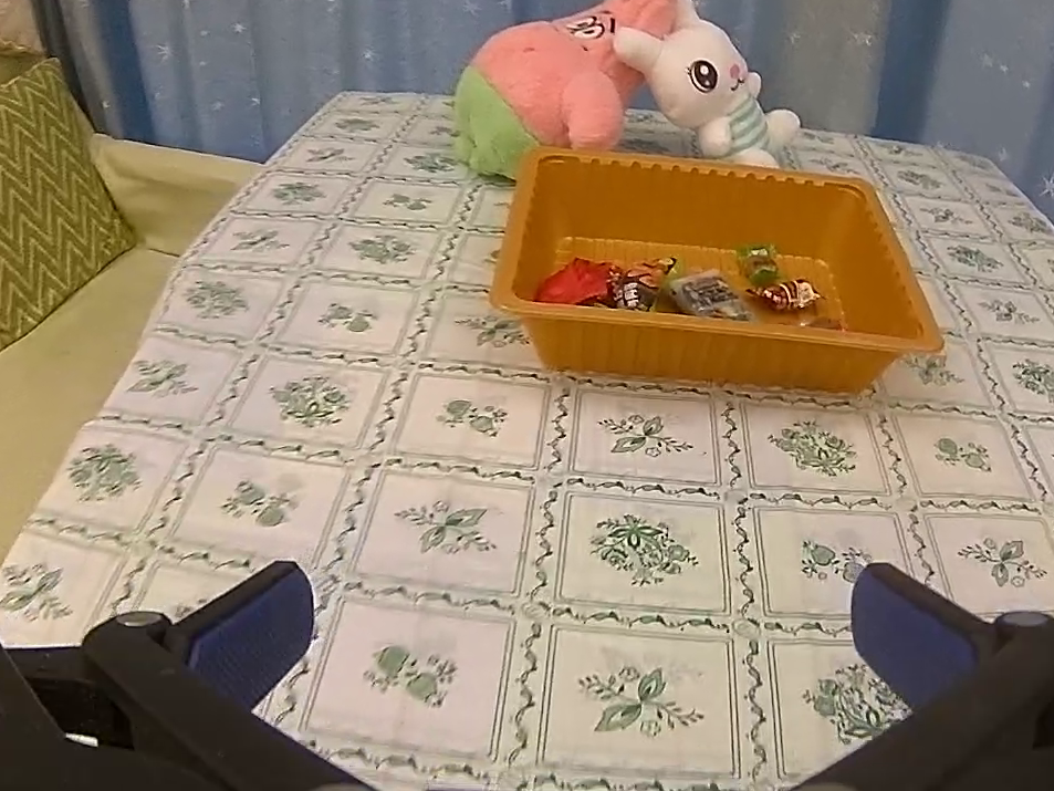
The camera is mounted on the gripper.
Is the strip of image to the left of the white bunny plush at (710, 84) narrower than the strip to its right?
=> No.
To set a sponge in the same half of the image as the white bunny plush at (710, 84), should the robot put it in the left or right half?
=> Right.
If x were measured leftward from the right edge, which of the orange plastic tray at (705, 353) and the image centre would have the higher x, the centre or the object?
=> The centre.
Would turning the camera left reduce the error in centring the orange plastic tray at (705, 353)?
=> No.
